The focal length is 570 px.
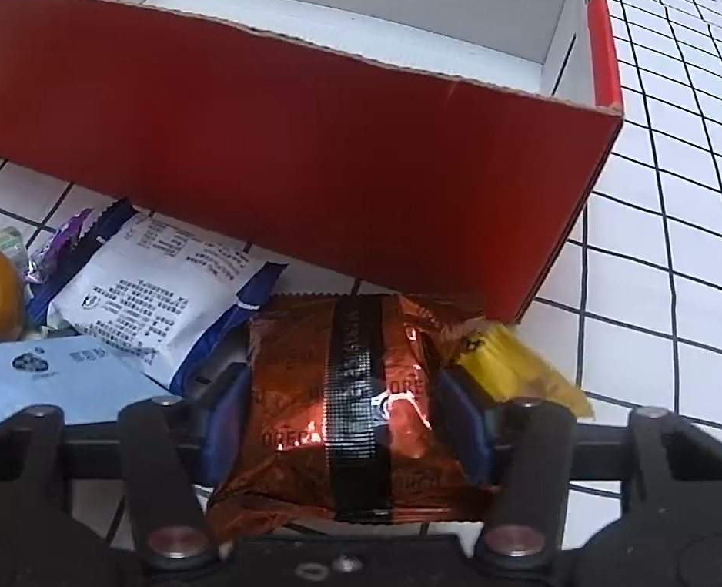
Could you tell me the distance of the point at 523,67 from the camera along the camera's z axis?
332mm

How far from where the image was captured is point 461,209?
177 millimetres

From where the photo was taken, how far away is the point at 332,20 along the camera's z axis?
13.41 inches

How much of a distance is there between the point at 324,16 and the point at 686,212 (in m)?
0.25

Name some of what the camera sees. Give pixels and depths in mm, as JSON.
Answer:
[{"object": "checked tablecloth", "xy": [707, 219], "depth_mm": 276}, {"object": "copper packet", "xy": [354, 411], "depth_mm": 129}, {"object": "yellow wrapper", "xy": [522, 374], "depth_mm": 159}]

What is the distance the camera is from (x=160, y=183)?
0.22 m

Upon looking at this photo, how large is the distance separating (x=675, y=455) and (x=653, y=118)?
309 millimetres

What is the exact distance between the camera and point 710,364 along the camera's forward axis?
22.4 centimetres

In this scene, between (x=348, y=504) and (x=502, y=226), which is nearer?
(x=348, y=504)

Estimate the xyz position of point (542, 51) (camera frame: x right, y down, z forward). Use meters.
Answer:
(0.117, -0.152, 0.329)

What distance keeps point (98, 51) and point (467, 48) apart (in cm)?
24.6

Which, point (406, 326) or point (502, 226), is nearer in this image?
point (406, 326)

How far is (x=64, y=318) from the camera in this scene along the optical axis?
192 mm

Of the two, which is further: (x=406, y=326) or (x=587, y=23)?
(x=587, y=23)

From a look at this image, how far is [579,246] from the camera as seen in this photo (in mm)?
254

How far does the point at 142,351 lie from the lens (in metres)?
0.19

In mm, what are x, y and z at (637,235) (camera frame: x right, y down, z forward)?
(138, -27, 262)

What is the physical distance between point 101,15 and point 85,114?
0.06 meters
